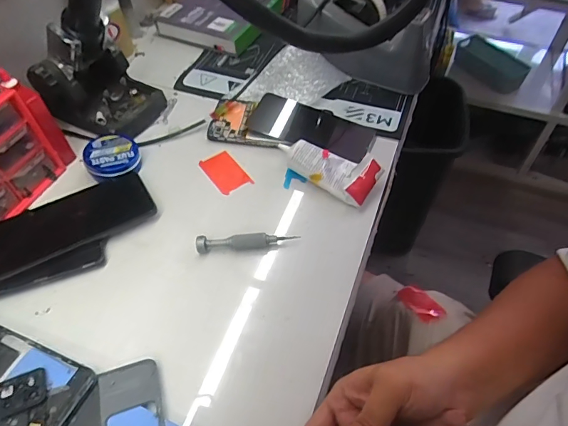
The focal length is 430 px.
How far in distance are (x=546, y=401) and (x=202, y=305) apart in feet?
1.045

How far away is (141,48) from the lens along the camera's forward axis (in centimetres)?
71.0

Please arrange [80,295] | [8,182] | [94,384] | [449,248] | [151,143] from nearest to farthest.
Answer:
[94,384] → [80,295] → [8,182] → [151,143] → [449,248]

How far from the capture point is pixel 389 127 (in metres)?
0.567

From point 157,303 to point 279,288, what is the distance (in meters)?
0.122

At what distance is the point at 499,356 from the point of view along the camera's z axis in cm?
36.3

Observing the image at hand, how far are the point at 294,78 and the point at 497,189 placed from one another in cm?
118.4

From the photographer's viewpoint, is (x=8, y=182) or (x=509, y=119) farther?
(x=509, y=119)

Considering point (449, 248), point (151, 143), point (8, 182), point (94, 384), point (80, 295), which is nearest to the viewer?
point (94, 384)

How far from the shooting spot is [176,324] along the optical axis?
0.415 meters

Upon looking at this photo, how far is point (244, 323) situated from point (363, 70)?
0.398 m

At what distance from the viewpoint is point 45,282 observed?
1.456 feet

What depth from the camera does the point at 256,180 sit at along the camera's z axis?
522mm

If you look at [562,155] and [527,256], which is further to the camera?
[562,155]

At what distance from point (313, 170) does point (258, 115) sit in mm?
184

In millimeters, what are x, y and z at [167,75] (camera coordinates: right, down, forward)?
(-176, -208, 657)

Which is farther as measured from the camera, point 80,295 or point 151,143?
point 151,143

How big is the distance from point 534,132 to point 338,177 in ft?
4.304

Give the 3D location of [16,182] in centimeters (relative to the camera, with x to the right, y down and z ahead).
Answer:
(-30.3, -3.5, 50.0)

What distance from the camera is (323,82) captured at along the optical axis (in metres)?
0.595

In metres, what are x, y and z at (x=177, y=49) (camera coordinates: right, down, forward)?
(-0.178, -0.273, 0.721)

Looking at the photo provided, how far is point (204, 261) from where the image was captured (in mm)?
456

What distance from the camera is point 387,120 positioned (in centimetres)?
57.8
